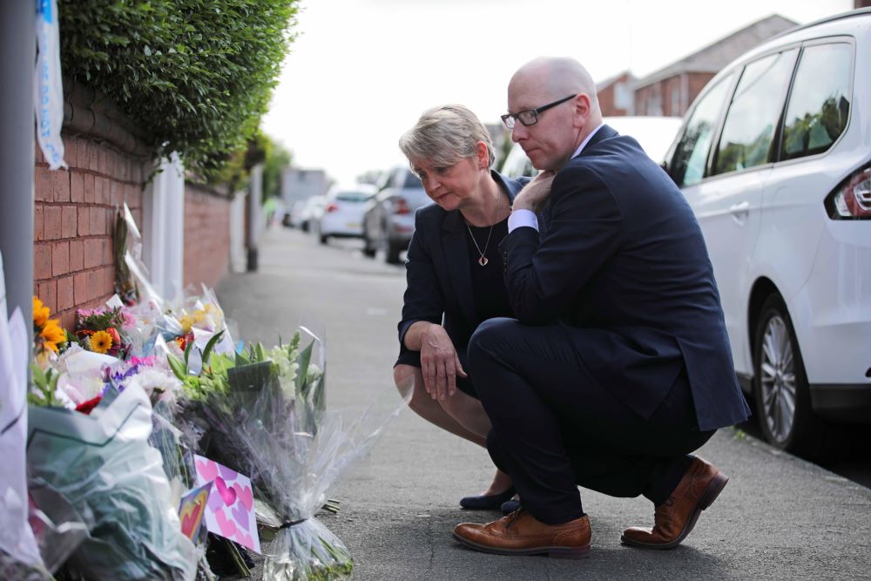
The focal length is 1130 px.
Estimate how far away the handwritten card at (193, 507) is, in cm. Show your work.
Endpoints: (206, 483), (192, 541)
Physical size: about 14.2 cm
Size in pixels = sqrt((206 - 192)^2 + (541 - 483)^2) = 60 px
Distance = focal length * physical size / size in pixels = 1130 * 14.2 / 60 = 267.4 cm
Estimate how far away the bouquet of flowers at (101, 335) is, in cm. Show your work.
Endpoints: (75, 320), (130, 320)
Physical size: about 18.9 cm
Size in pixels = 130 - 75 = 55 px
Distance = focal length * physical size / size in pixels = 1130 * 18.9 / 55 = 388.3 cm
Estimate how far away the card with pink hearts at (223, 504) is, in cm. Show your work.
Endpoints: (194, 454), (260, 553)
Physical size: about 31.6 cm
Size in pixels = sqrt((260 - 194)^2 + (553 - 454)^2) = 119 px
Distance = focal length * physical size / size in pixels = 1130 * 31.6 / 119 = 300.1 cm
